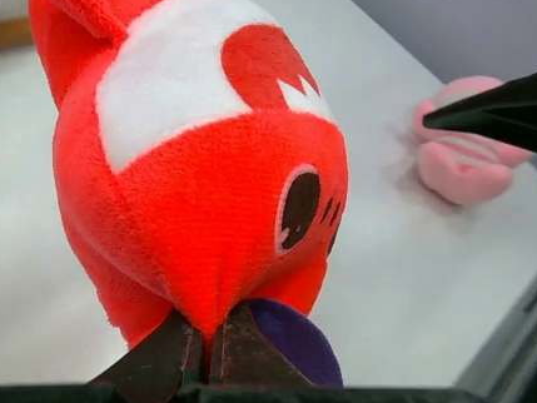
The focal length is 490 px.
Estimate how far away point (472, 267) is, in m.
0.505
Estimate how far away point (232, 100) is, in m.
0.112
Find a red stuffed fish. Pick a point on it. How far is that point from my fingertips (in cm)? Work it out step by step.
Where the fingertips would meet: at (215, 294), depth ~ 14.9 cm
Red stuffed fish: at (202, 172), depth ~ 10.6 cm
Forward = object depth - fingertip depth = 10.6 - 14.9 = -4.3 cm
Right of the fingertips ~ -0.1 cm
Down from the fingertips ~ -3.1 cm
Distance = sqrt(forward**2 + right**2 + down**2) = sqrt((-4.3)**2 + (-0.1)**2 + (-3.1)**2) = 5.3 cm
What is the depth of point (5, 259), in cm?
35.0
